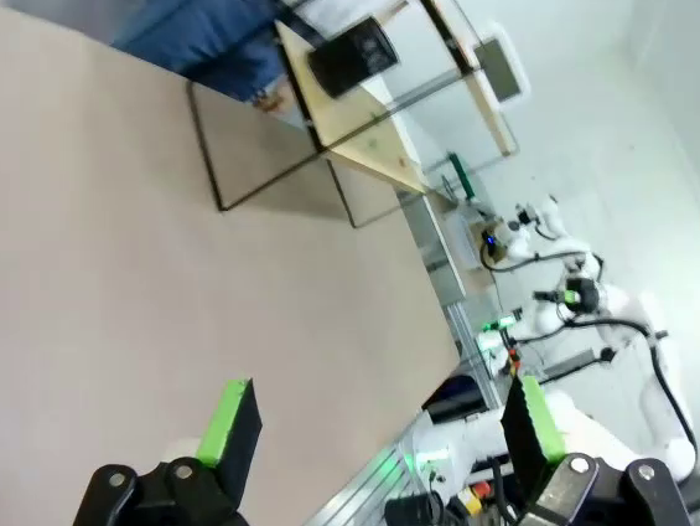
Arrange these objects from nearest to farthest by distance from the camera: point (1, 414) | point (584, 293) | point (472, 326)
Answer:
point (1, 414) → point (584, 293) → point (472, 326)

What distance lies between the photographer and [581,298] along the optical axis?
1.000 meters

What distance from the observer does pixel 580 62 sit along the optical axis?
320.7 centimetres

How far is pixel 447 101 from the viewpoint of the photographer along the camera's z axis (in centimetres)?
340.2

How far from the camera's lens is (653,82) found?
113.68 inches

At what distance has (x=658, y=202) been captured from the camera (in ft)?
10.244

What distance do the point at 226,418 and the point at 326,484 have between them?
45.5 cm

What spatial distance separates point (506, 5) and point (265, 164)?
2.367 meters

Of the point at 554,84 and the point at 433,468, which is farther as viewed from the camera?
the point at 554,84

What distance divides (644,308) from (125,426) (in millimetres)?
1144

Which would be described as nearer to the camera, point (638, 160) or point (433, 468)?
point (433, 468)

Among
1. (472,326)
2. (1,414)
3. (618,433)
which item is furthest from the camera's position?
(618,433)

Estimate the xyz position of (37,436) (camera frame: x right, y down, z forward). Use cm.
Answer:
(-22.2, 12.4, 24.8)

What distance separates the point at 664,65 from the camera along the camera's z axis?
99.55 inches

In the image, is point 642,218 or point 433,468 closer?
point 433,468

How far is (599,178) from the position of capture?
132.06 inches

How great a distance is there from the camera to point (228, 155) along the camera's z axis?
24.02 inches

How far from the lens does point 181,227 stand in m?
0.474

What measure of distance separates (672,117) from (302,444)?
3.829 meters

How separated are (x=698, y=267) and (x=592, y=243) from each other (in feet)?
3.291

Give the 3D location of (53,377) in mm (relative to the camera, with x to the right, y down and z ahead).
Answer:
(-223, 87, 280)

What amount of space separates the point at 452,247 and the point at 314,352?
5.549ft

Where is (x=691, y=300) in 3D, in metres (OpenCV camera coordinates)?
(2.902, 0.333, 3.026)
